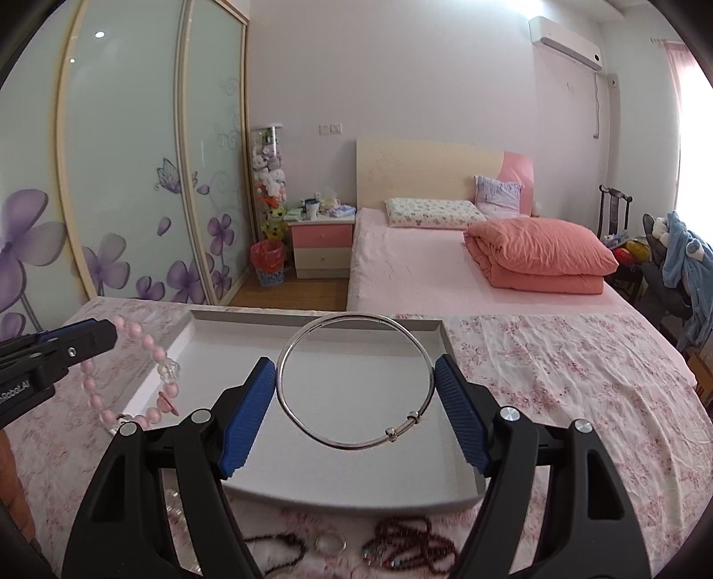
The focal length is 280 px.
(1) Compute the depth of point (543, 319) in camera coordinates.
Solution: 0.351m
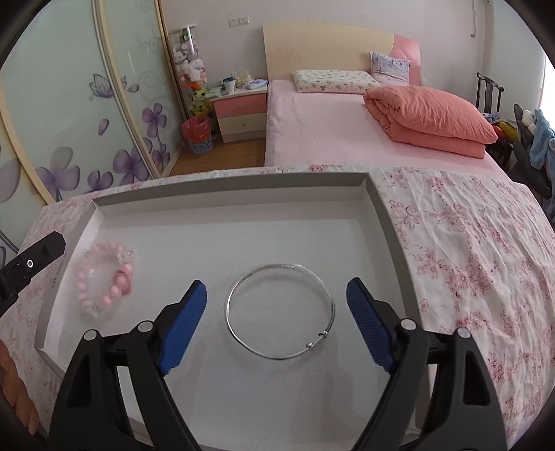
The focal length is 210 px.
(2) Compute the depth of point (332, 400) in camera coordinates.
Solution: 0.098m
